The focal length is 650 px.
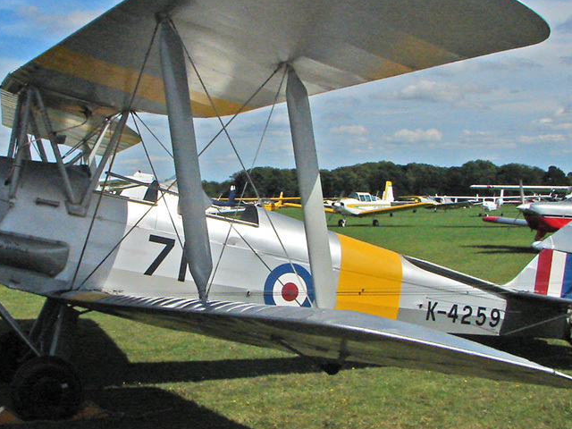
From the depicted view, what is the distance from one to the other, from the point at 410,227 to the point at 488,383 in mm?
25242

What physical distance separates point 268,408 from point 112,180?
6.93ft

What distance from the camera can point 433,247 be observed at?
19.1 metres

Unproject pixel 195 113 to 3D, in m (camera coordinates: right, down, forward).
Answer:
(-0.90, -1.00, 6.42)

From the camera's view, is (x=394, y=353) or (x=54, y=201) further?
(x=54, y=201)

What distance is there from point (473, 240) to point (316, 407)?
1801 cm

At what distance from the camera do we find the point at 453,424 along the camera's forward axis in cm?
448

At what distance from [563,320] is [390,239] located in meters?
16.3

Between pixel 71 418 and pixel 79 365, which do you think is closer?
pixel 71 418

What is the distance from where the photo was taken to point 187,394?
16.5 ft

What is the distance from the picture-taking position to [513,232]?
26.5 meters

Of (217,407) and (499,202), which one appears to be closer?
(217,407)

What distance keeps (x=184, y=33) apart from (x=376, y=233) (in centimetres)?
2184

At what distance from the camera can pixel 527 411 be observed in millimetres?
4789

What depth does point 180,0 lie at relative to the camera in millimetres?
3652

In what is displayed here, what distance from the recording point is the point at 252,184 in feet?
14.8

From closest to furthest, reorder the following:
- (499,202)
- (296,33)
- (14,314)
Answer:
(296,33), (14,314), (499,202)

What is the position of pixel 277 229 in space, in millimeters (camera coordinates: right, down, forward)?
(-75, 121, 5469)

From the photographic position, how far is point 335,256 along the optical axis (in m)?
5.61

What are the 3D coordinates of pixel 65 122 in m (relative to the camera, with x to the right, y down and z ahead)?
(-2.12, -0.88, 6.14)

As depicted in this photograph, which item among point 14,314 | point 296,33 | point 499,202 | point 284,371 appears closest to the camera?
point 296,33

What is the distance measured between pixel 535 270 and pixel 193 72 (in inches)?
143

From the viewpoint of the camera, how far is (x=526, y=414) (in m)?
4.73
